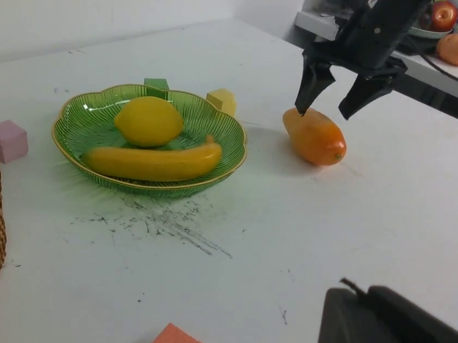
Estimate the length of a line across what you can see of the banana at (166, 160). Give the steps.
True size ~ 15.9 cm
Edges: (91, 169), (221, 155)
Apparent size = sqrt((221 - 91)**2 + (169 - 155)**2) = 131 px
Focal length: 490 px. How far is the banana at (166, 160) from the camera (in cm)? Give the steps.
Depth = focal length * true size / apparent size = 490 * 15.9 / 131 = 59.5 cm
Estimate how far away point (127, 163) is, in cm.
56.7
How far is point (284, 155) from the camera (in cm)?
71.2
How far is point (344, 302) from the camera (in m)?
0.105
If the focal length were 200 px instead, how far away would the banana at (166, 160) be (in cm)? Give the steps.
Depth = focal length * true size / apparent size = 200 * 15.9 / 131 = 24.3 cm
